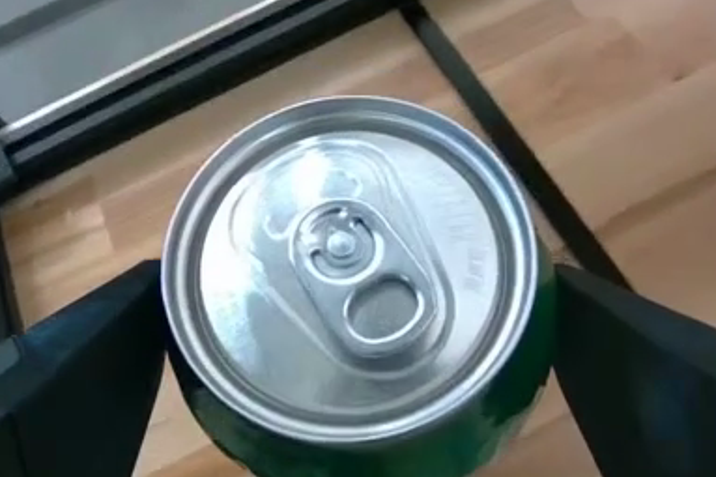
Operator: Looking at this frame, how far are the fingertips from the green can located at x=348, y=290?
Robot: It measures 0.9 inches.
